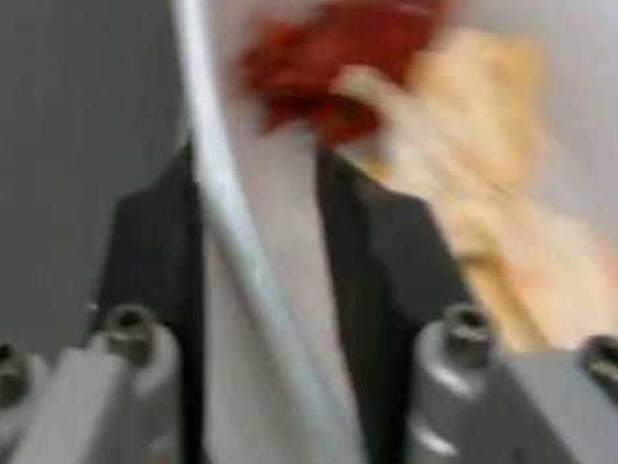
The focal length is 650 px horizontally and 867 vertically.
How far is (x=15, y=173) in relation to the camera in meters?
0.18

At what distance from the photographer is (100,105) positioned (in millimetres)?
208

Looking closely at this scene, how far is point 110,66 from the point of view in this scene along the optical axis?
0.22 metres

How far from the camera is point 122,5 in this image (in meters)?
0.23

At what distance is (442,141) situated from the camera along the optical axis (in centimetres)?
20.9

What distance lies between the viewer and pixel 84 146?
200 millimetres

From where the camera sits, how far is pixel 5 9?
20.6 cm
